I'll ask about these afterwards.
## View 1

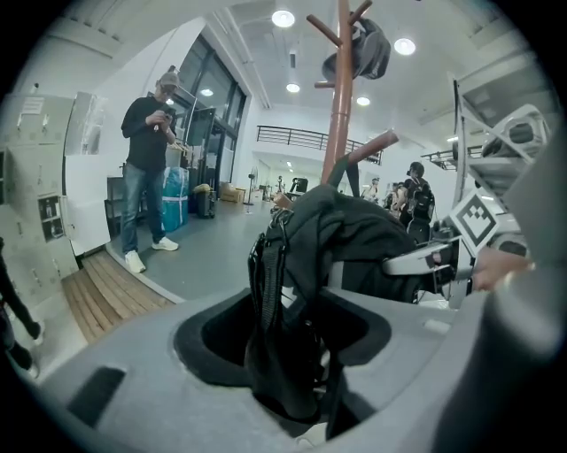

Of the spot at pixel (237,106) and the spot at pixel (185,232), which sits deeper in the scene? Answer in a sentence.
In terms of distance to the camera, between the spot at pixel (237,106) and the spot at pixel (185,232) the larger belongs to the spot at pixel (237,106).
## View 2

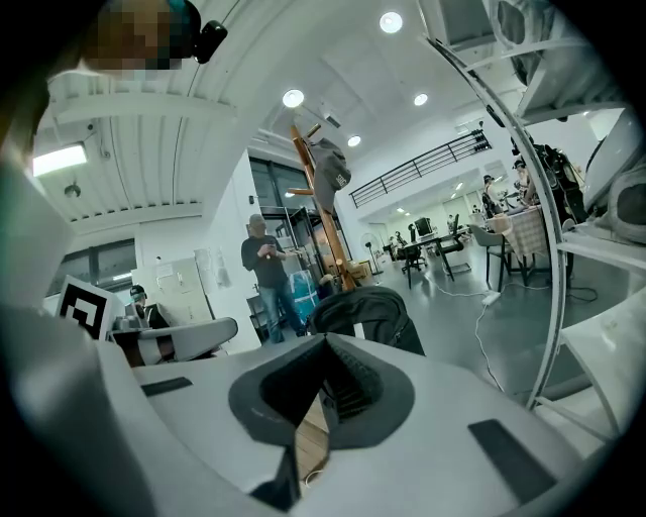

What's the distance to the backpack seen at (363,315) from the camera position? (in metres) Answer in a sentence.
The depth at the backpack seen at (363,315) is 0.36 meters.
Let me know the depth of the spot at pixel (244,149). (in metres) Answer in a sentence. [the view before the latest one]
Relative to the camera, the spot at pixel (244,149) sits at a depth of 4.89 meters.
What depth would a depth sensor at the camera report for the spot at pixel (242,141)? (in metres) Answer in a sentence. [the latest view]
In camera coordinates, the spot at pixel (242,141) has a depth of 1.27 meters.
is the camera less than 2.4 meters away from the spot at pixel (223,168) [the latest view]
yes
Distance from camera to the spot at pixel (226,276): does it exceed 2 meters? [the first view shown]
no
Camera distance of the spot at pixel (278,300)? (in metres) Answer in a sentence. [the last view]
The spot at pixel (278,300) lies at roughly 1.65 meters from the camera.
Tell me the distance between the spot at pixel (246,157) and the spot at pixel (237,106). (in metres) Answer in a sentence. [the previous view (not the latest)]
The distance of the spot at pixel (246,157) from the spot at pixel (237,106) is about 2.11 meters.
